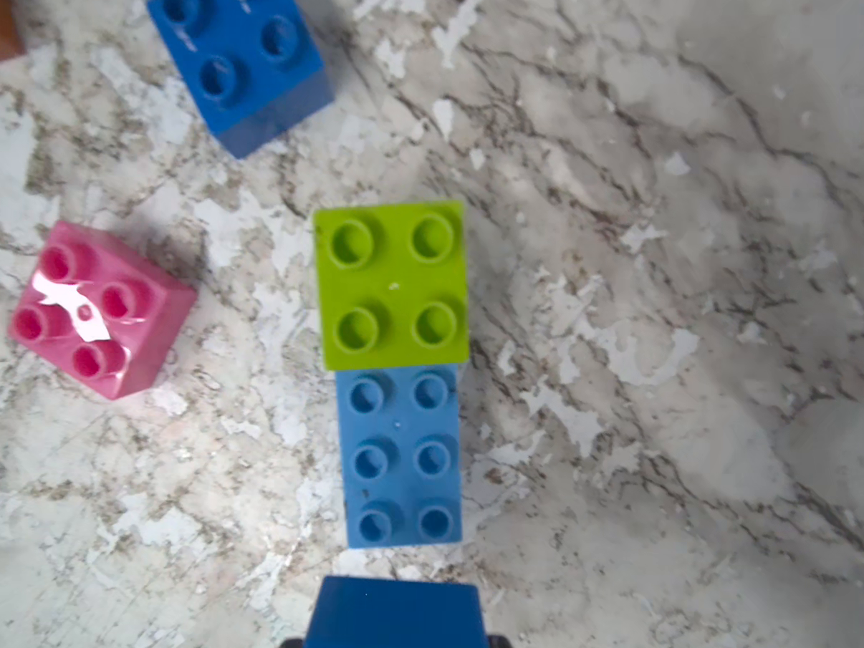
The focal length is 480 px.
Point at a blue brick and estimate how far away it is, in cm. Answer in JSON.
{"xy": [227, 18], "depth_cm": 11.2}
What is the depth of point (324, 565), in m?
0.15
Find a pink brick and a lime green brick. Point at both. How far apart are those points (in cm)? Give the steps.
Pink brick: at (102, 311), depth ≈ 11.8 cm
Lime green brick: at (389, 253), depth ≈ 10.7 cm
Offset across the image ≈ 7.1 cm
Depth offset = 11.8 - 10.7 = 1.1 cm
Distance = √(offset across the image² + depth offset²) = √(7.1² + 1.1²) = 7.2 cm
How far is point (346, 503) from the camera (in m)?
0.13
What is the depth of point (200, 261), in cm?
13.9
